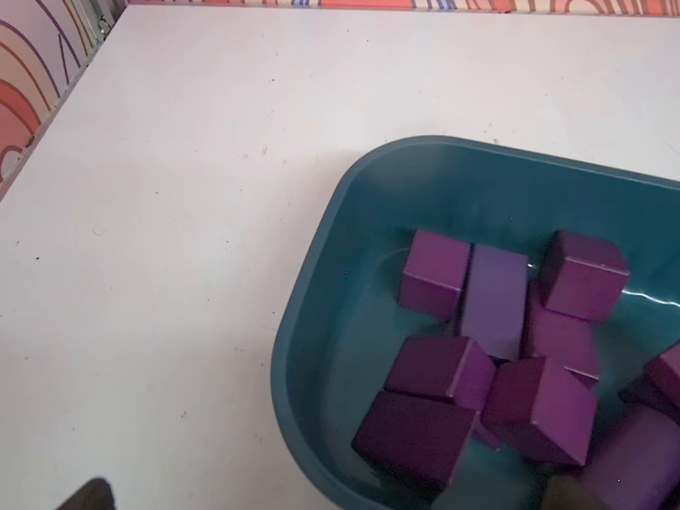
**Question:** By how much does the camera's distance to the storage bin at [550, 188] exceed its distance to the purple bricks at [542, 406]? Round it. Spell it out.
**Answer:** four centimetres

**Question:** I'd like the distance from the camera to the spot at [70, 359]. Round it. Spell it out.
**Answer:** twenty-three centimetres

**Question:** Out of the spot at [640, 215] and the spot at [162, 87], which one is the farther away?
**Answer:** the spot at [162, 87]

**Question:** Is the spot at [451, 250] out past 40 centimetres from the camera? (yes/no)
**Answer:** no

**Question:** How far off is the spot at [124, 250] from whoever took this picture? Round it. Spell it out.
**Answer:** twenty-seven centimetres

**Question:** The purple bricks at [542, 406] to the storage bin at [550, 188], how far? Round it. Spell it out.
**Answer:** ten centimetres

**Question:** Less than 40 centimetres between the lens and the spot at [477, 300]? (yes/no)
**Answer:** yes

